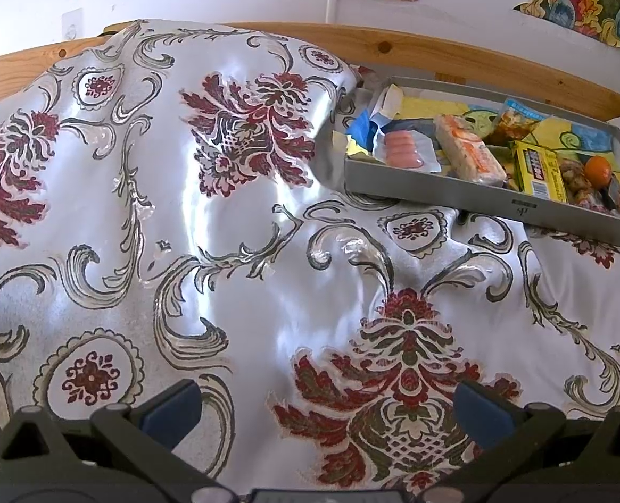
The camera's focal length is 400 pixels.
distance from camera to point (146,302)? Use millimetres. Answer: 244
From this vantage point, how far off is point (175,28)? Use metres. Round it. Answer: 0.42
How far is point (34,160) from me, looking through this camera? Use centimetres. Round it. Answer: 28
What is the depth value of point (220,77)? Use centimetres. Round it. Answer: 39
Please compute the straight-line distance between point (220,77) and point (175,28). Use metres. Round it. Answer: 0.12
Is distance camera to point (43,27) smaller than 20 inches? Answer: No.
